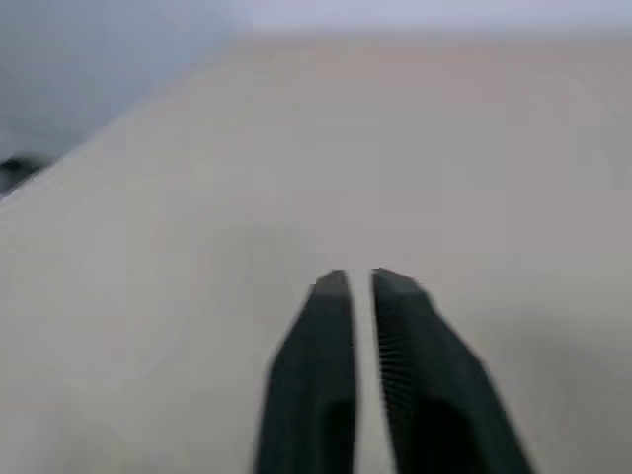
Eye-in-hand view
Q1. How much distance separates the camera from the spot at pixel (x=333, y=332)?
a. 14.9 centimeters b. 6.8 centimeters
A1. b

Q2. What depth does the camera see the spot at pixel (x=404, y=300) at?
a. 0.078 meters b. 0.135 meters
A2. a

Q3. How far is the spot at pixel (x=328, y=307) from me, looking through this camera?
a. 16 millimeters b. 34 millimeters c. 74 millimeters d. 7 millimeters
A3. c

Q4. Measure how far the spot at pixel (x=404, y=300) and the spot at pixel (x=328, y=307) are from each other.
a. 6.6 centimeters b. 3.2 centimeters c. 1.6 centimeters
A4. c

